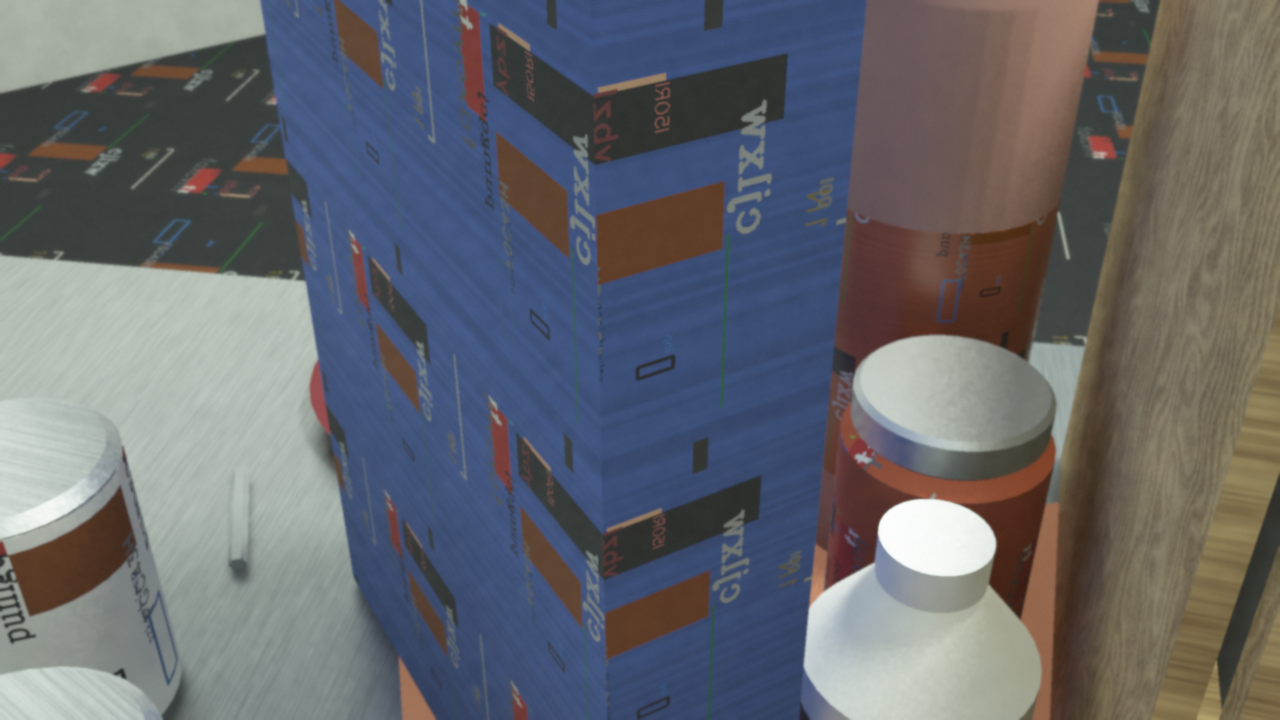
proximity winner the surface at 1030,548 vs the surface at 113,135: the surface at 1030,548
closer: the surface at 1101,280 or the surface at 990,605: the surface at 990,605
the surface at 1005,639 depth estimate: 0.36 m
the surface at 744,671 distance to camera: 0.33 m
